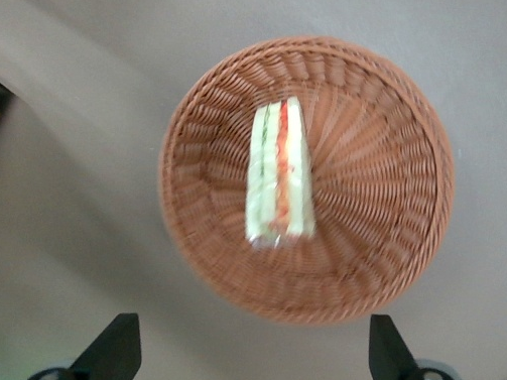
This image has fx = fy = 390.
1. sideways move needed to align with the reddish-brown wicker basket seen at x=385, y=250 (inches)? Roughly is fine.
Right: 5 inches
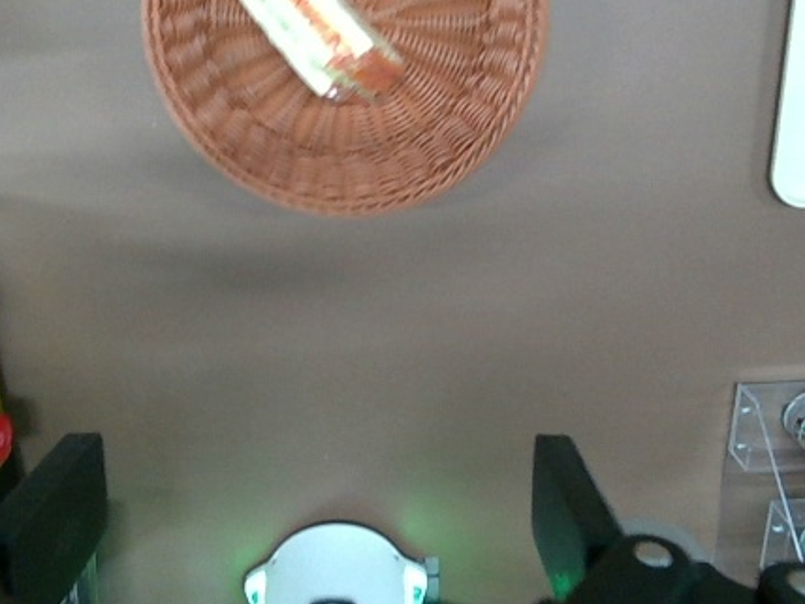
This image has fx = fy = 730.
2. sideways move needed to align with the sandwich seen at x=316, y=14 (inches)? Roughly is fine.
Left: 1 inch
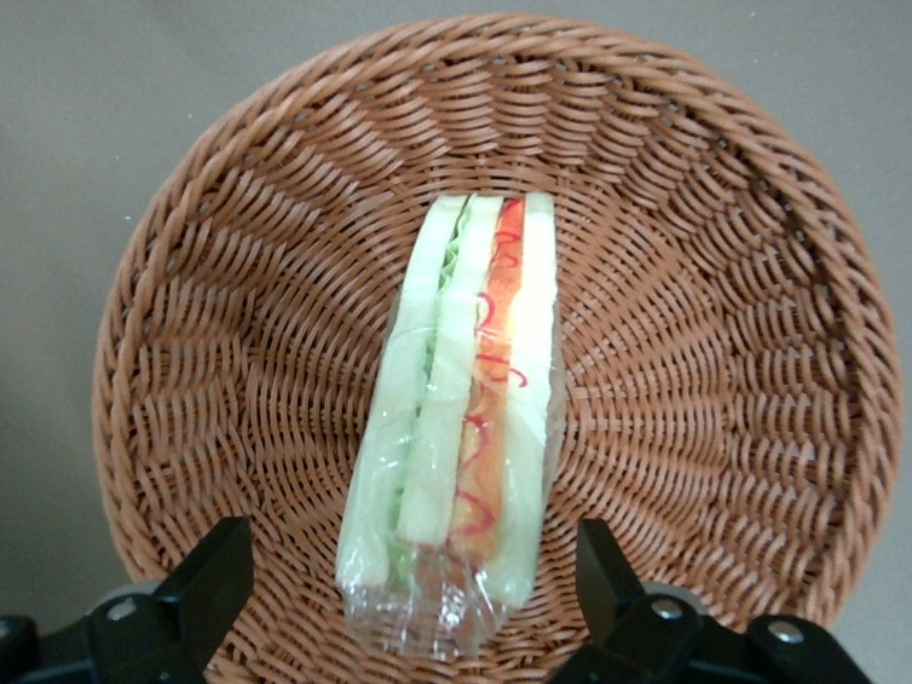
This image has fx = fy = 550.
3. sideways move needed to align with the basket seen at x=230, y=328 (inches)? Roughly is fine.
Left: 3 inches
